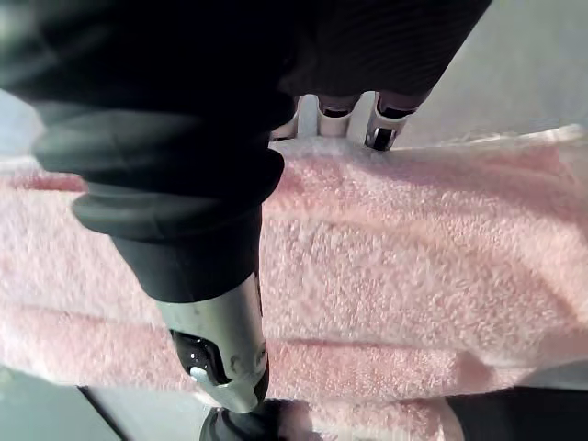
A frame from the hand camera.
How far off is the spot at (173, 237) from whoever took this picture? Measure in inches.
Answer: 2.2 inches.
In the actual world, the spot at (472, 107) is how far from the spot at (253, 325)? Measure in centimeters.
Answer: 17.1 centimeters.
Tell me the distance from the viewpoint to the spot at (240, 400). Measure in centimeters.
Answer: 8.3 centimeters.
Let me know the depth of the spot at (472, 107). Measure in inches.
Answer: 6.2 inches.
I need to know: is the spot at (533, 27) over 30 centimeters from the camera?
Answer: No.
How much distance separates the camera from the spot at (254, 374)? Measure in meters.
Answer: 0.079 meters.
